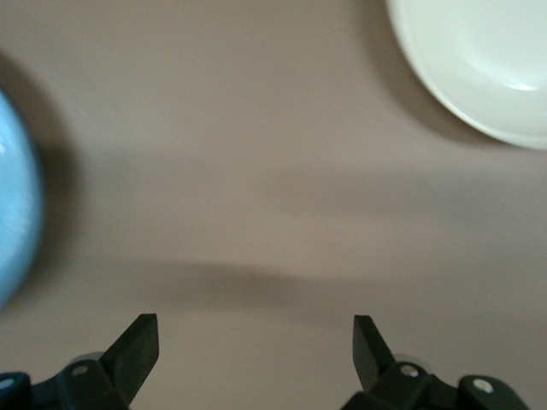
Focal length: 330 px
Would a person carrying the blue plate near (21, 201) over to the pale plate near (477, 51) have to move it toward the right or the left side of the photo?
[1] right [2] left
1

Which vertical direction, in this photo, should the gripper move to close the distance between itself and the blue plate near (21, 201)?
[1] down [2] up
2

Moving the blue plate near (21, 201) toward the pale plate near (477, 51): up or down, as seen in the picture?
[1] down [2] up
2

